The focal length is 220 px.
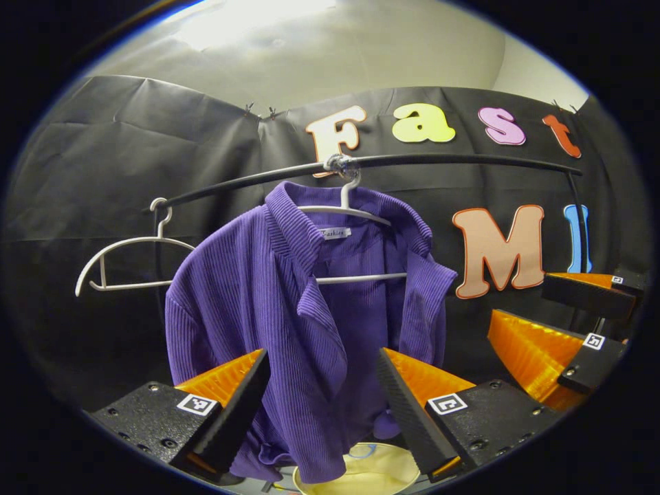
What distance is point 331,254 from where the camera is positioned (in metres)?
0.288

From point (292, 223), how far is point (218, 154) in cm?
73.3

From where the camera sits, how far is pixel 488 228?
490 millimetres

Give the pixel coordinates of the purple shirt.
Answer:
(290, 323)

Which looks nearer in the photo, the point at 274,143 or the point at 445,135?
the point at 445,135

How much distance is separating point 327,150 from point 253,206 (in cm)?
38.8

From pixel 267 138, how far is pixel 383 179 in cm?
67.3

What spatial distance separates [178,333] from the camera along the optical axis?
6.08 inches

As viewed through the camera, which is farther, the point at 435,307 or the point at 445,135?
the point at 445,135

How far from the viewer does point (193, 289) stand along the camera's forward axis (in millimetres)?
177

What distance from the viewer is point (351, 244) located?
0.957 ft

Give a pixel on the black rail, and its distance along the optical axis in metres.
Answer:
(434, 159), 0.257 metres

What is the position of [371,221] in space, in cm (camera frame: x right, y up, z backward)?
(5.7, 4.0, -29.6)

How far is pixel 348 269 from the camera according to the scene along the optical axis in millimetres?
293

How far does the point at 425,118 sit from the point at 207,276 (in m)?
0.850

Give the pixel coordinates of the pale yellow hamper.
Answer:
(366,474)

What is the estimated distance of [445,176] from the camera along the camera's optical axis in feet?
1.862

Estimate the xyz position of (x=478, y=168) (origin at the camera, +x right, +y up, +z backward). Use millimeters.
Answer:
(454, 276, -521)

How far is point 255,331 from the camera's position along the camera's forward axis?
0.197 metres

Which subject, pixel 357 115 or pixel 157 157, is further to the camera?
pixel 357 115
